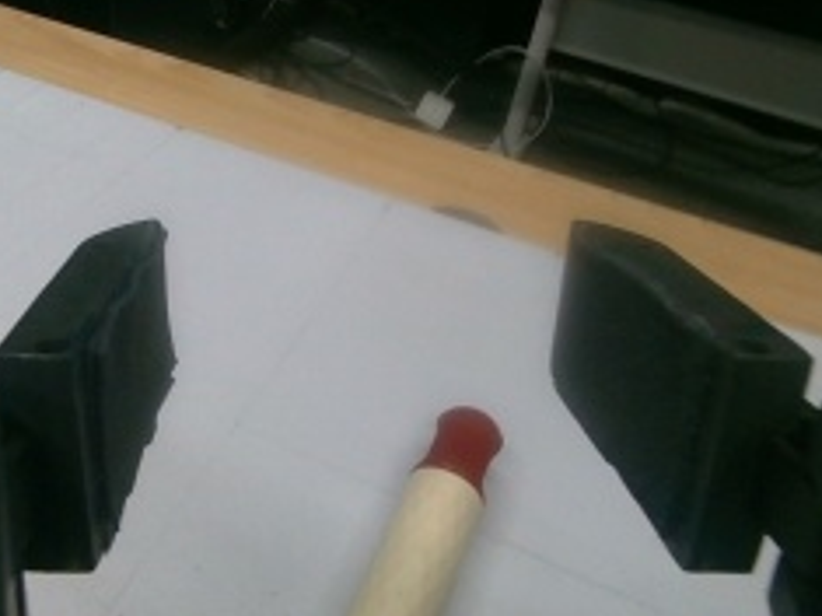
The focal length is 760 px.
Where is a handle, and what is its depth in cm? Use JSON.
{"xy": [421, 547], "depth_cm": 20.7}
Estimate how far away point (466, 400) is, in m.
0.276
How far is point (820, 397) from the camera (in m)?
0.289
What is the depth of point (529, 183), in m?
0.419
